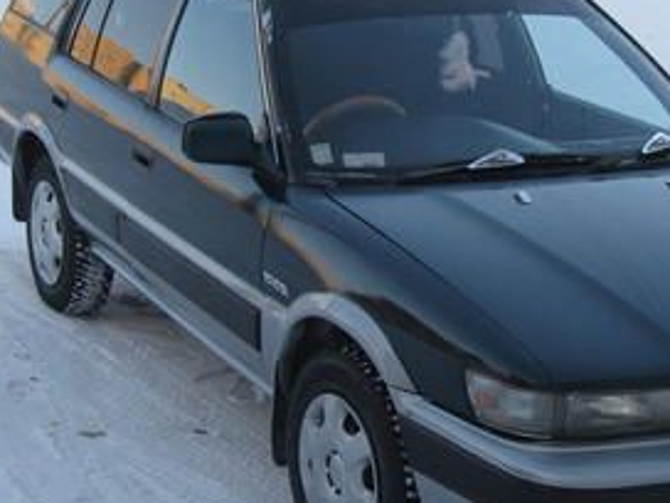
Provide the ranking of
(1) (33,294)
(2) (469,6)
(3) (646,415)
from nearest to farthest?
(3) (646,415) → (2) (469,6) → (1) (33,294)

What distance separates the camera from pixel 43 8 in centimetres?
703

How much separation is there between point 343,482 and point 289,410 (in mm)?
325

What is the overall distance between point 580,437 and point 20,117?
400cm

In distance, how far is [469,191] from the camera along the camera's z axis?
457cm

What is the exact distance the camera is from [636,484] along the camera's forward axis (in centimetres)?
362

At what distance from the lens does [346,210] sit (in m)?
4.46

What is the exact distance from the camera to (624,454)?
12.1ft

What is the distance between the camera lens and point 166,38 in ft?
18.7

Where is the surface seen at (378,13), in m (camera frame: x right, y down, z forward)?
(0.14, -0.78, 5.17)

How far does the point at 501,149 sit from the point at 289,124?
65cm

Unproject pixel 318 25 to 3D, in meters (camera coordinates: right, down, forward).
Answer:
(-0.05, -0.72, 5.06)

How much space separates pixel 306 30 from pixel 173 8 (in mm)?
839

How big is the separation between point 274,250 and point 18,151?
110 inches

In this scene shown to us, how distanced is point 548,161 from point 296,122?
779 millimetres

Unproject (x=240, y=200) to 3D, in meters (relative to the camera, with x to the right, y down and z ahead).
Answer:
(-0.29, -0.16, 4.86)

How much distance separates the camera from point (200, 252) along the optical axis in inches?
203

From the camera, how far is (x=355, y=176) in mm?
4676

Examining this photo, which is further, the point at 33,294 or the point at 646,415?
the point at 33,294

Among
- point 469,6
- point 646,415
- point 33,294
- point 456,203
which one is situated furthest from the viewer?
point 33,294

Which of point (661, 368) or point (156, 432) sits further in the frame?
point (156, 432)

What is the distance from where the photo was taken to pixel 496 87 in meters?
5.12
